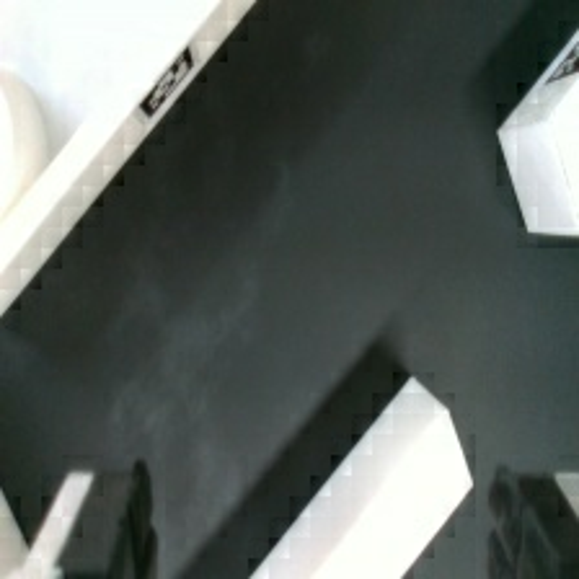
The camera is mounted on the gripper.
Assess if the leg at (414, 479) is at a larger distance from the camera than the surface at (417, 264). Format: JSON
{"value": false}
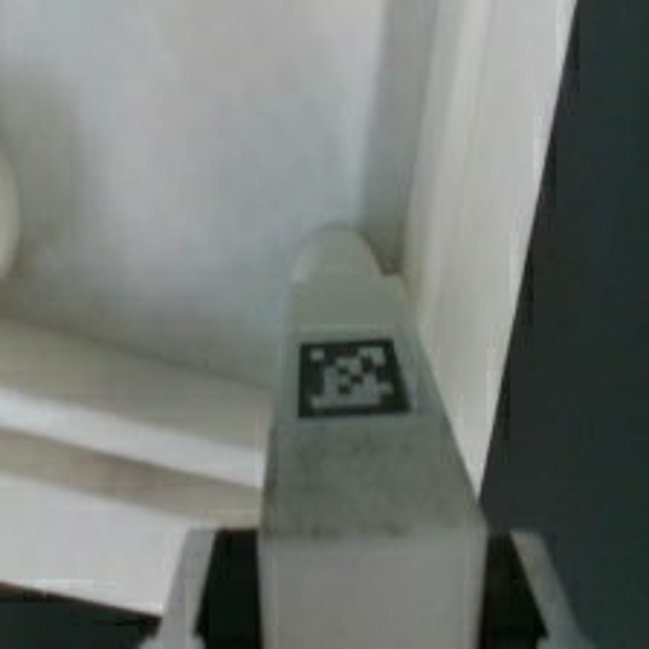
Assess if the leg at (354, 407) is at a larger distance from the camera than the surface at (91, 73). Format: JSON
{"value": false}
